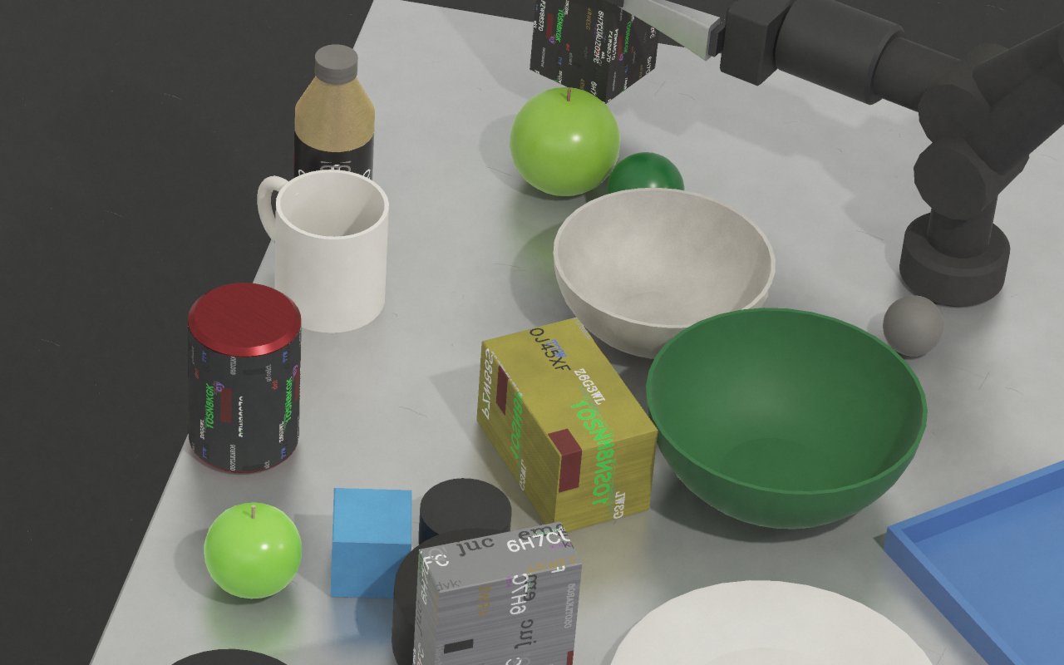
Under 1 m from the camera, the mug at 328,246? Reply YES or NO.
NO
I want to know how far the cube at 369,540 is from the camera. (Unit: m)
roughly 2.16 m
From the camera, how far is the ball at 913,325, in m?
roughly 2.38 m
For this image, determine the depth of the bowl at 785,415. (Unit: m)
roughly 2.34 m
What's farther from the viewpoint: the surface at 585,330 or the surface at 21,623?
the surface at 21,623
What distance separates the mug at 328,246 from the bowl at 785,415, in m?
roughly 0.33 m
